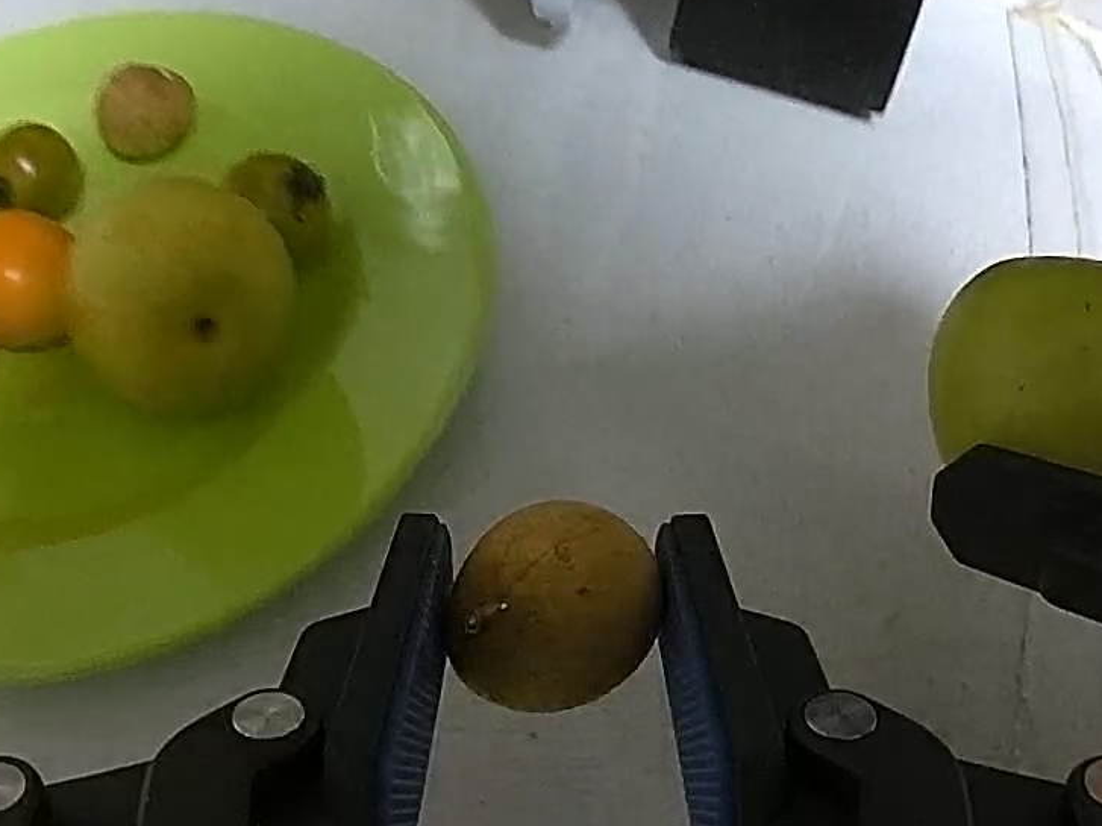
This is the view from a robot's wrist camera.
[request] Along the camera's left-right direction, which way would the larger yellow-green fruit @ (1063,359) have to move to get farther from the small brown fruit @ (558,599): right or left?
A. left B. right
[reply] B. right
[request] For a person standing where the camera is and facing the same way, which hand, left or right, is farther from the green plate @ (87,537)?
A. right B. left
[reply] A. right
[request] Making a two-panel strip of the larger yellow-green fruit @ (1063,359) and the small brown fruit @ (558,599) arranged as they are in the photo, which panel goes on the left, the larger yellow-green fruit @ (1063,359) or the small brown fruit @ (558,599)?
A. the larger yellow-green fruit B. the small brown fruit
[reply] B. the small brown fruit
[request] Does dragging the green plate @ (87,537) rightward take it away from the middle of the image?
A. yes B. no
[reply] B. no
